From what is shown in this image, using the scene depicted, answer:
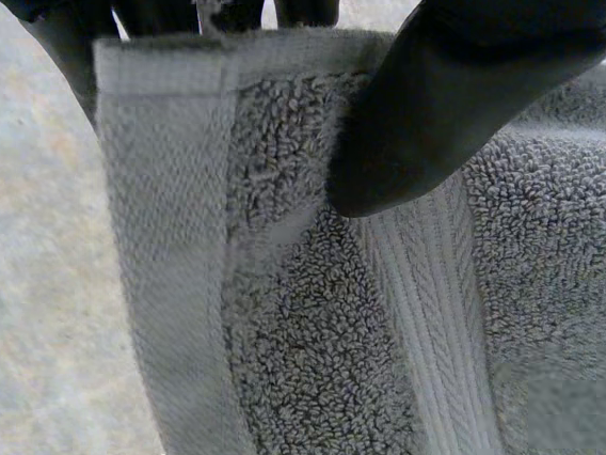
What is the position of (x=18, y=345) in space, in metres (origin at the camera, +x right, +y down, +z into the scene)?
(-0.358, 0.149, 0.511)

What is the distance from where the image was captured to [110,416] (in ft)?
1.791

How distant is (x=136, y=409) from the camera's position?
0.561 m

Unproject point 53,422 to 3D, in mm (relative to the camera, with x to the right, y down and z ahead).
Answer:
(-318, 249, 519)

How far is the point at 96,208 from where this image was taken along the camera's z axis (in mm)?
564

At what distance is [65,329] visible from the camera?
0.534 meters

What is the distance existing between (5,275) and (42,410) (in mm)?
178

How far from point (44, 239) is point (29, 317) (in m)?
0.101

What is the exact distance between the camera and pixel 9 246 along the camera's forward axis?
0.517 m

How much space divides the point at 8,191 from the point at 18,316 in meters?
0.160

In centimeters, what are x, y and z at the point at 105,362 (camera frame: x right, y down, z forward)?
(-26.6, 18.1, 55.0)

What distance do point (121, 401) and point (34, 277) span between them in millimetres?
200

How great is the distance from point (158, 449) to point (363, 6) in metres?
0.814

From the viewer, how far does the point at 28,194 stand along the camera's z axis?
53.1 cm

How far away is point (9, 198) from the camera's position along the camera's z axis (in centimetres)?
52.2

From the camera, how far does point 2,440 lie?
495mm

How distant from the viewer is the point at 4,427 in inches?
19.58

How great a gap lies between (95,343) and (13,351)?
0.094 metres
